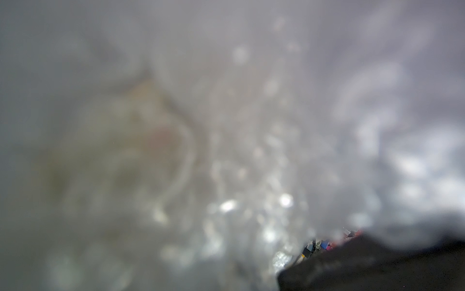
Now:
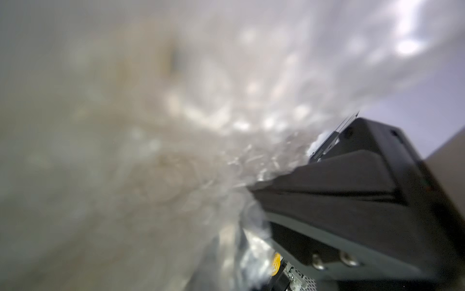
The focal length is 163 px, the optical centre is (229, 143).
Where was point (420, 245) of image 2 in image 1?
moved
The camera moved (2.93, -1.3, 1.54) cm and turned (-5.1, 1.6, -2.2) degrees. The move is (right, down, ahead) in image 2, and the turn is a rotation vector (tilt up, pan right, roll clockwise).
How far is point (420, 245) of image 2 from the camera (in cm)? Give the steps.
Same point in image 1: it moved, so can't triangulate
Depth: about 5.7 cm
